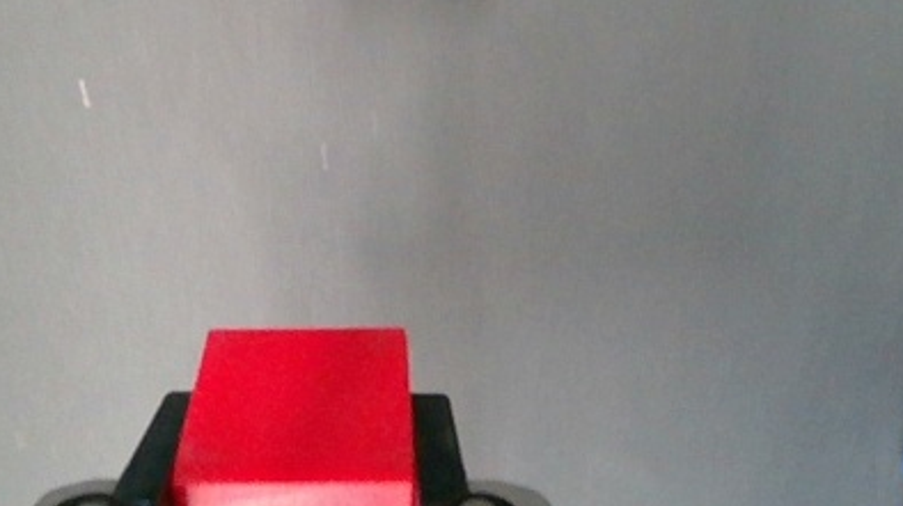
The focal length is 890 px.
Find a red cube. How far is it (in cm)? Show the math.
Position in the image: (296, 456)
Edge pixels: (175, 484), (415, 480)
Size in the image = √((415 − 175)² + (484 − 480)²) = 240 px
True size ≈ 3.5 cm
Depth = focal length × true size ÷ size in the image = 890 × 3.5 ÷ 240 = 13.0 cm
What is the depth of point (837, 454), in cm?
32.9
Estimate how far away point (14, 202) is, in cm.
26.8
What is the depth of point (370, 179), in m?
0.265
